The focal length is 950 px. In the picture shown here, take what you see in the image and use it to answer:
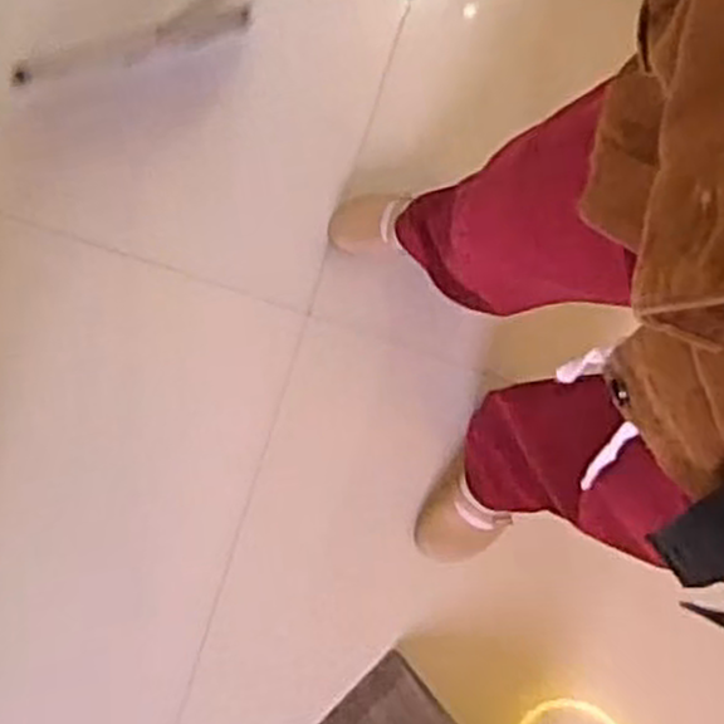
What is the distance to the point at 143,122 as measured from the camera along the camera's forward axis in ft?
4.156

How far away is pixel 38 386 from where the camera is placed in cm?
126.8

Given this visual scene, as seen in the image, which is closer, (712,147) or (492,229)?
(712,147)

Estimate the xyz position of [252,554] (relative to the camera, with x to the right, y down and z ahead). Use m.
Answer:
(-0.149, 0.257, 1.284)

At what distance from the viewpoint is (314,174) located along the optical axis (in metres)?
1.308

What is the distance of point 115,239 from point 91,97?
19.8cm

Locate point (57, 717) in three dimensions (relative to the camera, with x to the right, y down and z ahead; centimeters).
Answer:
(-39.1, 45.4, 120.9)

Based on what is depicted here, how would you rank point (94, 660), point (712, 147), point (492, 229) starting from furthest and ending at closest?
point (94, 660)
point (492, 229)
point (712, 147)

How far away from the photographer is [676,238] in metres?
0.254

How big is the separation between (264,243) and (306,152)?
0.454 ft

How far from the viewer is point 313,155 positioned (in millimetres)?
1301

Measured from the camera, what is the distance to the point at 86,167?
1.263m

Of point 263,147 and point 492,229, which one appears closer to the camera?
point 492,229

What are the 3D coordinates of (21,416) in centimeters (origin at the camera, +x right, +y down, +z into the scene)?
(-46.7, 7.7, 126.4)

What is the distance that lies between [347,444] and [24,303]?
48.6 centimetres

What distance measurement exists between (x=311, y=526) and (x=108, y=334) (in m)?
0.379

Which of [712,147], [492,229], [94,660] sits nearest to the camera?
[712,147]

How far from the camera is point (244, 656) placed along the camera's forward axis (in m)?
1.255

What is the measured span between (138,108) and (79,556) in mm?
615

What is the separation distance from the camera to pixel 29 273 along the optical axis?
1.258 m

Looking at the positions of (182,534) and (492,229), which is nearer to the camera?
(492,229)

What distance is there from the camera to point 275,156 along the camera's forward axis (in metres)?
1.298

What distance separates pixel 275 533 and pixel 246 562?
54mm
